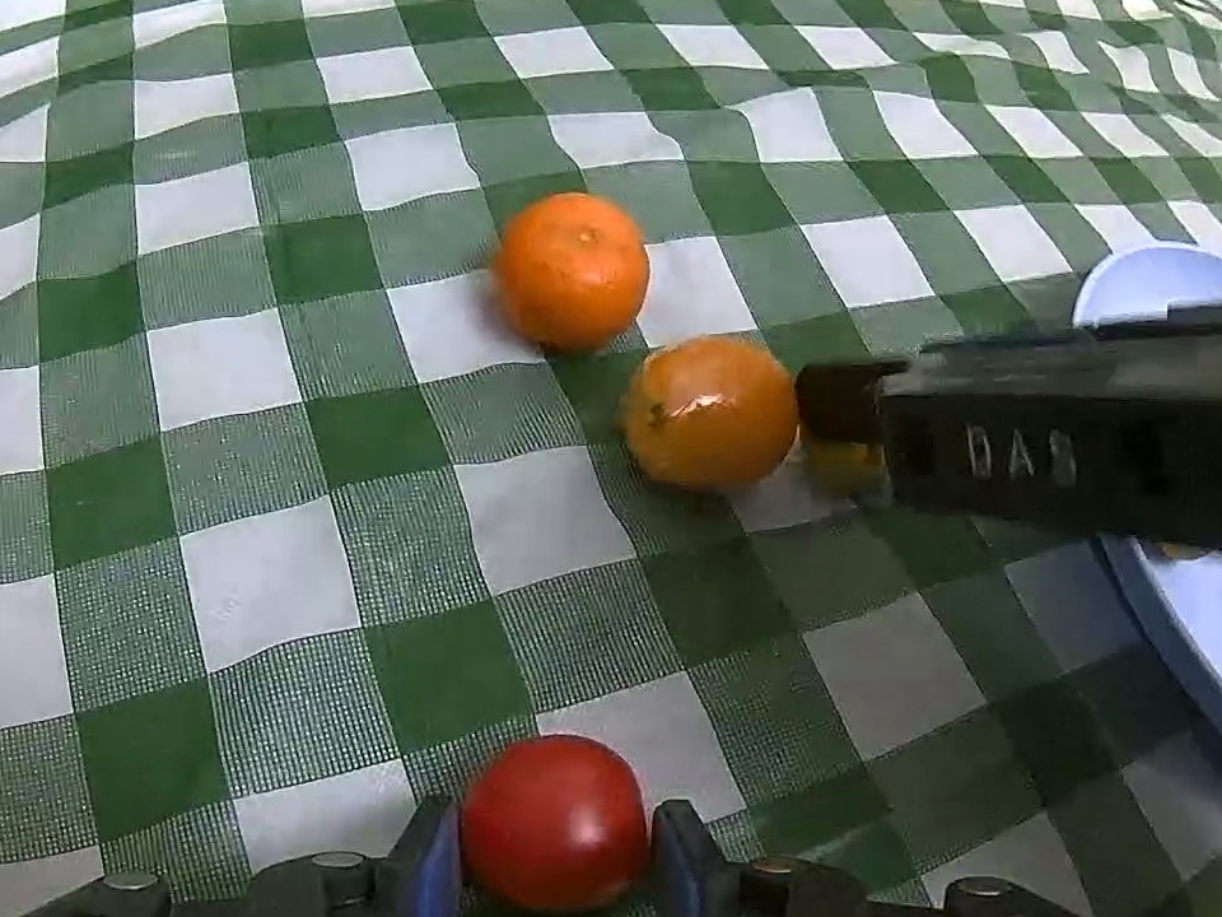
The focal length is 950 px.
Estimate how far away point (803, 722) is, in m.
0.19
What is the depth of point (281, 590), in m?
0.19
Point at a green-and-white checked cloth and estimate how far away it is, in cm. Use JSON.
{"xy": [281, 454], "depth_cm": 20.2}
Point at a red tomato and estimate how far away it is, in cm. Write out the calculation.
Location: (556, 820)
Edge pixels: (554, 735), (554, 913)
Size in pixels = 913 - 735 = 178 px
Actual size ≈ 2.9 cm
Distance from the camera = focal length * actual size / size in pixels = 950 * 2.9 / 178 = 15.5 cm
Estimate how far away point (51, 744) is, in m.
0.16
